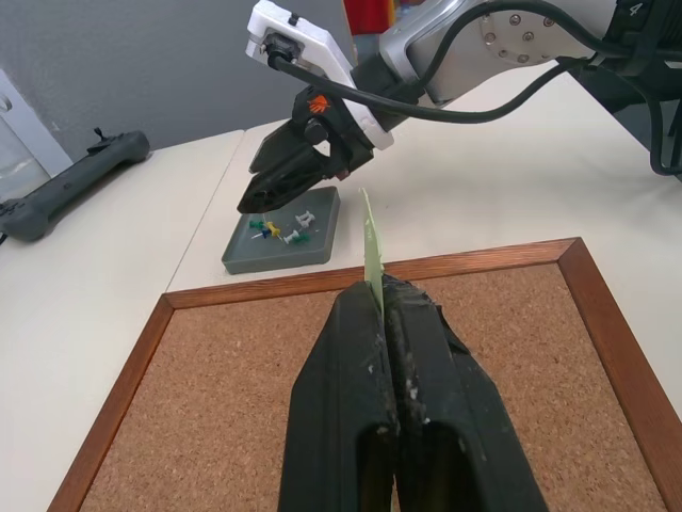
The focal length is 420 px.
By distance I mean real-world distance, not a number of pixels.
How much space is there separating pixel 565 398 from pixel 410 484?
157mm

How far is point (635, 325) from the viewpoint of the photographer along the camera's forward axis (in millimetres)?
209

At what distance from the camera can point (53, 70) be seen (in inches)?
27.80

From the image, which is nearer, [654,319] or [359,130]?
[654,319]

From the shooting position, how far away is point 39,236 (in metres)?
0.507

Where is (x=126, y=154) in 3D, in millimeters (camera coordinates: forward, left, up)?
(592, 303, 150)

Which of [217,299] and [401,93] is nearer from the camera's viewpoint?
[401,93]

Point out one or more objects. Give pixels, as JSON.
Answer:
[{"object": "green note", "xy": [373, 239]}]

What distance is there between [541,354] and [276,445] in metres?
0.138

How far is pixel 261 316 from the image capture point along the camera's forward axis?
28.1cm

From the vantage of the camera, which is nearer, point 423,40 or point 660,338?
point 660,338

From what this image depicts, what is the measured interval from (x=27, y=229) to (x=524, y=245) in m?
0.538

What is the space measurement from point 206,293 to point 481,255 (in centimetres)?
19.5

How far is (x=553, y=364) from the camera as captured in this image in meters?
0.200

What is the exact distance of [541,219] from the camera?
29.0 centimetres

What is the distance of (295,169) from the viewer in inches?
11.46

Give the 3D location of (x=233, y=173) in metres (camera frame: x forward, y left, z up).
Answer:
(0.500, 0.126, 0.103)

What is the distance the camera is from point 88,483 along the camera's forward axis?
218 mm
